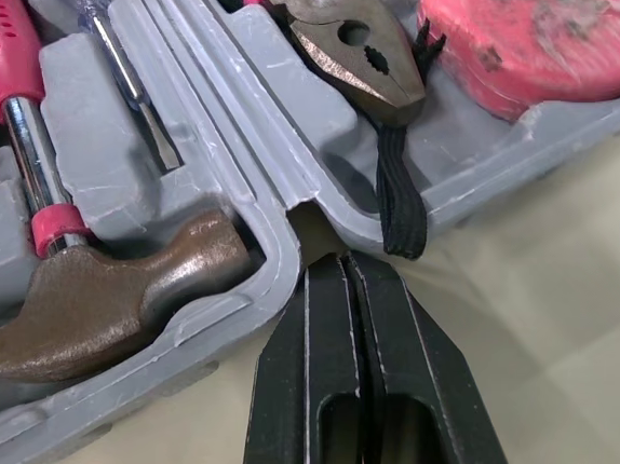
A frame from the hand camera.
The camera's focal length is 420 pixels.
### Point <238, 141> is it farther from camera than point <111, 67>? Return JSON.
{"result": false}

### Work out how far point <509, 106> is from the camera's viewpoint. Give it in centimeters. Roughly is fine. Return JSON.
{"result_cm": 10}

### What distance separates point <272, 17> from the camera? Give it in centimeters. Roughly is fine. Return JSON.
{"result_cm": 12}

